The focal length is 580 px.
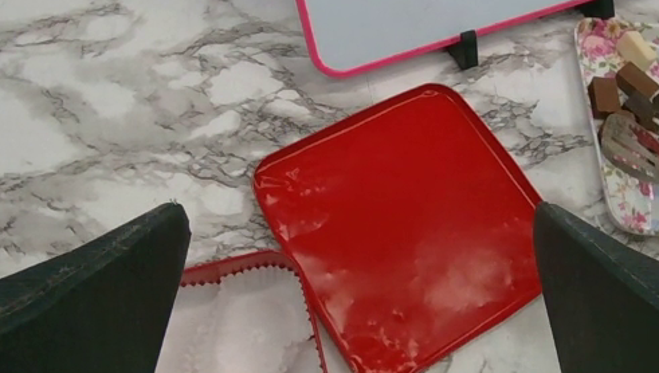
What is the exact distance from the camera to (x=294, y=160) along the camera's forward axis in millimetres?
443

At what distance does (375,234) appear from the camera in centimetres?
42.1

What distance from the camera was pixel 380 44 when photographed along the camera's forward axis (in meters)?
0.457

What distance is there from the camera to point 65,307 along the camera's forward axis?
0.317 feet

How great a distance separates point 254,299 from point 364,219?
95mm

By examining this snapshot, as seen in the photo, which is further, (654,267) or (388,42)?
(388,42)

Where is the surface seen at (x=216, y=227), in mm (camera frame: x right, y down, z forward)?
(-78, 28, 422)

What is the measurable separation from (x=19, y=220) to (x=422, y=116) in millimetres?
299

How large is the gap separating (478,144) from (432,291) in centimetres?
12.7

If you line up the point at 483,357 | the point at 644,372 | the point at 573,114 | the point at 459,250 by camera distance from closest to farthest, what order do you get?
the point at 644,372 < the point at 483,357 < the point at 459,250 < the point at 573,114

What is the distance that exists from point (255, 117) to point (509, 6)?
0.772ft

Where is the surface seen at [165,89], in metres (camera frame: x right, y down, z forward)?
(-0.128, -0.078, 0.469)

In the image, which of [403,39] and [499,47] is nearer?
[403,39]

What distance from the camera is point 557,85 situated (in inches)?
19.31

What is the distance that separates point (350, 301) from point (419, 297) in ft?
0.155

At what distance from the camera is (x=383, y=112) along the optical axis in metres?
0.463

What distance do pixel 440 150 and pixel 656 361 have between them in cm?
37.6

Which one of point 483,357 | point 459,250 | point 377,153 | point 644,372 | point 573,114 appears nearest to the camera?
point 644,372

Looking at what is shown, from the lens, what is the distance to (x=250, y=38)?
49.5 cm

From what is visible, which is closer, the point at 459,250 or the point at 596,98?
the point at 459,250

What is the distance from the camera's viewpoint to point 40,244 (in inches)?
16.21

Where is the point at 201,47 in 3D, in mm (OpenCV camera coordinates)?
(-105, -116, 488)

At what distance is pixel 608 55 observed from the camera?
50.4 cm
